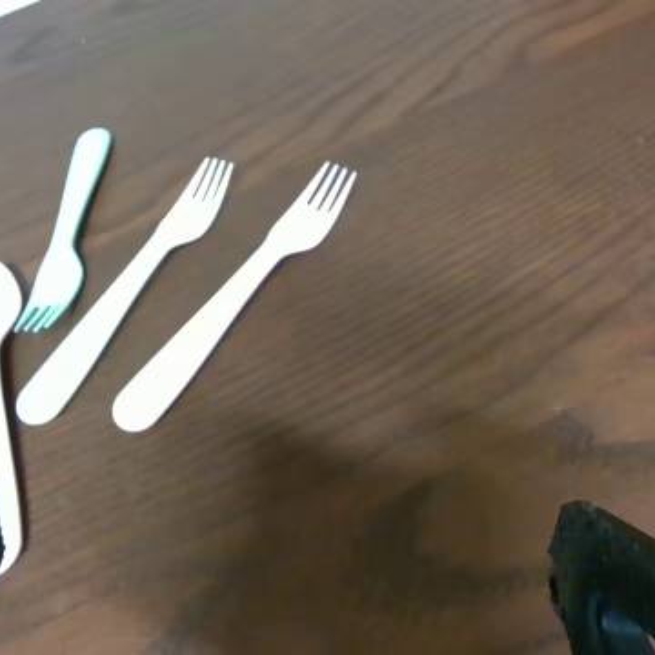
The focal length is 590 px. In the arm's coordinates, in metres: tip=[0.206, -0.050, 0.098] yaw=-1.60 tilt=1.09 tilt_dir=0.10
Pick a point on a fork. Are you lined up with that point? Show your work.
Fork: pixel (153, 390)
Going straight down, the gripper lands at: (356, 648)
Offset right in the picture ≈ -0.079 m
Offset up in the picture ≈ 0.100 m
Picture right, in the arm's axes = (cos(yaw), sin(yaw)) = (cos(-1.60), sin(-1.60)) = (-0.029, -1.000)
Picture up, in the arm's axes = (-sin(yaw), cos(yaw)) = (1.000, -0.029)
Move = offset right · picture right + offset up · picture up = -0.079 · (-0.029, -1.000) + 0.100 · (1.000, -0.029) = (0.102, 0.076) m
Goal = tip + move = (0.206, -0.050) + (0.102, 0.076) = (0.308, 0.026) m
Length of the move = √(0.102² + 0.076²) = 0.127 m
Lined up (within 0.02 m)? 0.127 ≥ 0.02, so no
